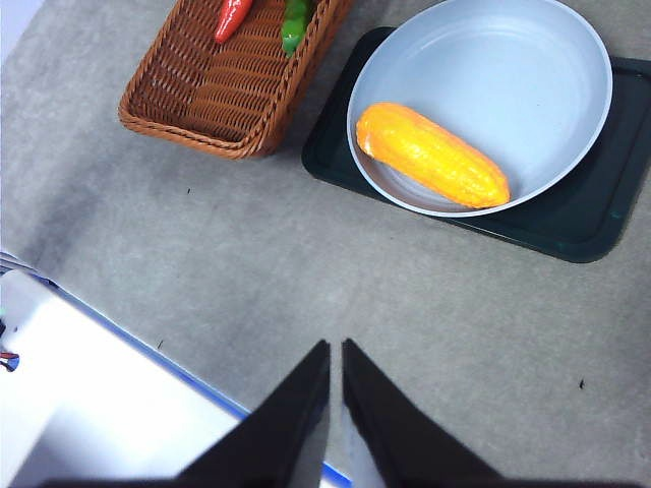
> The basket at (222, 101) is fixed in place; which horizontal direction should the corn be shifted to reach it?
left
> Given a maximum jaw aperture of 3 cm, is the corn too wide to be grasped between the jaws?
yes
> Which side of the image would the corn move toward on its way to the green pepper, the left or the right?
left
> To get to the green pepper, does the corn need to travel up or down in the frame?
up
